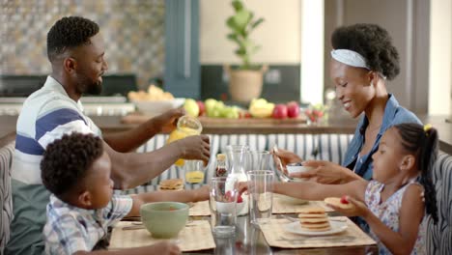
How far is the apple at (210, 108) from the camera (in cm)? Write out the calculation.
Edges: (213, 98), (206, 115)
Physical span ~ 9.9 cm
Span in pixels = sqrt((213 - 206)**2 + (115 - 98)**2) = 18 px
Focal length ~ 720 px
Distance = focal length * physical span / span in pixels = 720 * 9.9 / 18 = 396.0 cm
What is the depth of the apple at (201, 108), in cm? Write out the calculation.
Edges: (200, 100), (202, 115)
Physical span ~ 8.8 cm
Span in pixels = sqrt((202 - 200)**2 + (115 - 100)**2) = 15 px
Distance = focal length * physical span / span in pixels = 720 * 8.8 / 15 = 422.4 cm
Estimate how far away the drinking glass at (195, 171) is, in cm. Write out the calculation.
Edges: (194, 160), (194, 183)
Physical span ~ 9.3 cm
Span in pixels = 183 - 160 = 23 px
Distance = focal length * physical span / span in pixels = 720 * 9.3 / 23 = 291.1 cm
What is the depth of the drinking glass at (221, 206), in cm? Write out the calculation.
Edges: (228, 175), (224, 237)
Physical span ~ 18.3 cm
Span in pixels = sqrt((228 - 224)**2 + (237 - 175)**2) = 62 px
Distance = focal length * physical span / span in pixels = 720 * 18.3 / 62 = 212.5 cm
